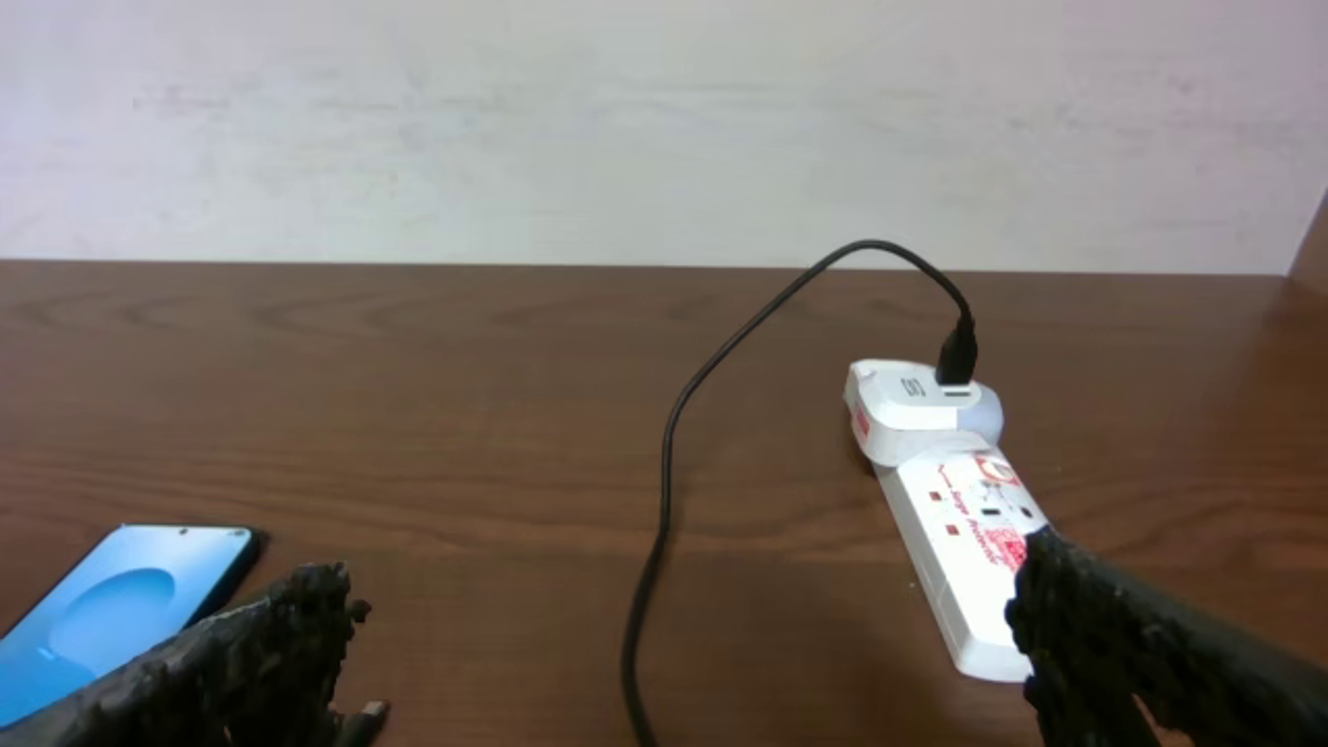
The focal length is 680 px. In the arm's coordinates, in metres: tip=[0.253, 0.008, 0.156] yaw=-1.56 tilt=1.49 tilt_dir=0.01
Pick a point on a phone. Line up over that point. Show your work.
Phone: at (158, 573)
Going straight down, the gripper lands: below the picture
Gap right in the picture ≈ -0.219 m
Gap up in the picture ≈ 0.146 m
Picture right, in the arm's axes = (cos(yaw), sin(yaw)) = (cos(-1.56), sin(-1.56)) = (0.011, -1.000)
Picture up, in the arm's axes = (-sin(yaw), cos(yaw)) = (1.000, 0.011)
Move = gap right × picture right + gap up × picture up = -0.219 × (0.011, -1.000) + 0.146 × (1.000, 0.011) = (0.144, 0.221) m
Target = tip + move = (0.253, 0.008) + (0.144, 0.221) = (0.397, 0.229) m
Distance to move = √(0.144² + 0.221²) = 0.264 m
Lined up to begin with (within 0.02 m)? 0.264 ≥ 0.02, so no
